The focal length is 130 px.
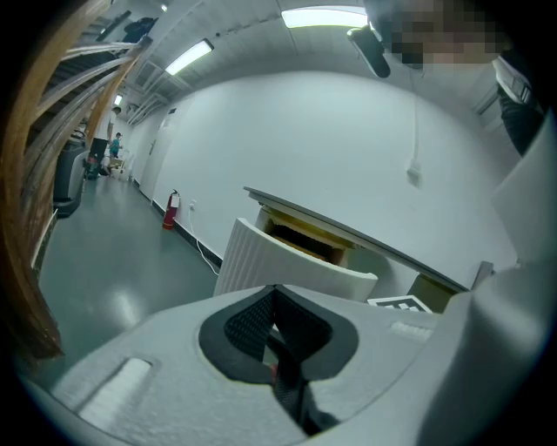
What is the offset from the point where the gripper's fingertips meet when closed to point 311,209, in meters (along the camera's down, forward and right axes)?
(-0.133, 0.775, 0.223)

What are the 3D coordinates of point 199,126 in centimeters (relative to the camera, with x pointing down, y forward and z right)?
(-128.6, 140.2, -105.9)

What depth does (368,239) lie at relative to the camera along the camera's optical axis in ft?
0.78

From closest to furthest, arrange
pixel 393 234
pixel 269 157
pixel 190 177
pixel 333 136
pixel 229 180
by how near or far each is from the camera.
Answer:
pixel 393 234 → pixel 333 136 → pixel 269 157 → pixel 229 180 → pixel 190 177

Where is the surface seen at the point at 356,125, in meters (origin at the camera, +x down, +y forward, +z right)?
(-0.728, 0.782, 0.601)

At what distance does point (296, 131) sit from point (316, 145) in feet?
0.72

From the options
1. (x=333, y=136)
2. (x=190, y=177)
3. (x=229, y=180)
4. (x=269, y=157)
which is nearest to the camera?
(x=333, y=136)

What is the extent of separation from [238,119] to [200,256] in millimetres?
1472

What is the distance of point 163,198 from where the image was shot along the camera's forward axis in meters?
1.62

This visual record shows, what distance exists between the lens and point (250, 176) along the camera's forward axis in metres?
1.07

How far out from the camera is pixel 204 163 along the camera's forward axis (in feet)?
4.21

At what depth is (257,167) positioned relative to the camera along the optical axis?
1046 mm

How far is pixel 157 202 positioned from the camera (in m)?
1.70

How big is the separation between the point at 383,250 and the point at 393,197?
74.1 centimetres

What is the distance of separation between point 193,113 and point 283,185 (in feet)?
6.77

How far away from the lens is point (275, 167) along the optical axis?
990mm

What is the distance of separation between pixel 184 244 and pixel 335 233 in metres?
1.51

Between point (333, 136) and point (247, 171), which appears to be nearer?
point (333, 136)

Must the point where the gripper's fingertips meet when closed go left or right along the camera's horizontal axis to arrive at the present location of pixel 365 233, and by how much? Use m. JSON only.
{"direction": "right", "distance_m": 0.567}

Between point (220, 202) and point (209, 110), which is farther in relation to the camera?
point (209, 110)

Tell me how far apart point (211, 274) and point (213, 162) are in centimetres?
110.7

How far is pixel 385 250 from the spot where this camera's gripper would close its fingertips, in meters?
0.27

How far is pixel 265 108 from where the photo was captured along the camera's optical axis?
1054mm

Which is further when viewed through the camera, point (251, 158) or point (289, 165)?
point (251, 158)

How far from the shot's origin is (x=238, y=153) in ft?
3.68

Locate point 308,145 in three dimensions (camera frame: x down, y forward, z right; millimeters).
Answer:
(-580, 905, 235)

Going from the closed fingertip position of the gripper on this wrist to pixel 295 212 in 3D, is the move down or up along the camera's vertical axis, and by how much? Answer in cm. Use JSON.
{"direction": "up", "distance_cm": 6.9}
